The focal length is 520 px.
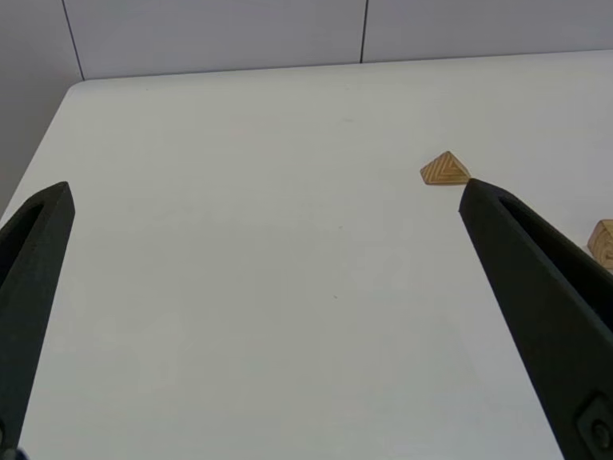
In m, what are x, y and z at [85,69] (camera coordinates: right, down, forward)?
(-0.315, -0.229, 0.694)

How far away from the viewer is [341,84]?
68.9 cm

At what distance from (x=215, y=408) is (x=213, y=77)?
492 millimetres

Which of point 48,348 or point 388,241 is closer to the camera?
point 48,348

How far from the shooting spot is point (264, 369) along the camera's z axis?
0.366 metres

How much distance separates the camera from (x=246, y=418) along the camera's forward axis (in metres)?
0.338

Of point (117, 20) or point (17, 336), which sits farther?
point (117, 20)

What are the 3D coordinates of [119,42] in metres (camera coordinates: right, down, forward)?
(-0.257, -0.257, 0.675)

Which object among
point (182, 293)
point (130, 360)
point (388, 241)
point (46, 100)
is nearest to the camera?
point (130, 360)

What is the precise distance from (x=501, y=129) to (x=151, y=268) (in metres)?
0.420

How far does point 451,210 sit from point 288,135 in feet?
0.659

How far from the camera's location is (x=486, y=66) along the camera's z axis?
73.2cm

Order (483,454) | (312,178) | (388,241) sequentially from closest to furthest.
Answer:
1. (483,454)
2. (388,241)
3. (312,178)

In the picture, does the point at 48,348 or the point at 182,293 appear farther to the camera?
the point at 182,293

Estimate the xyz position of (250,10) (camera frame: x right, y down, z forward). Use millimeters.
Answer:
(-75, -288, 666)

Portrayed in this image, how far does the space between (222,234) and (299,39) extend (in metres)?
0.357

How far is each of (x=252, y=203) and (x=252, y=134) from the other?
0.417ft

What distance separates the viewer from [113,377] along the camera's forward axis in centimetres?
35.3

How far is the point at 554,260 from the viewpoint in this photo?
98mm

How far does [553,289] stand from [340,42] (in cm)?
67.3

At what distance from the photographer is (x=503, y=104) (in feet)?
2.140

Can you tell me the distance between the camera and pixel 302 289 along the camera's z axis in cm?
42.3

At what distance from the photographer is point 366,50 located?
722mm
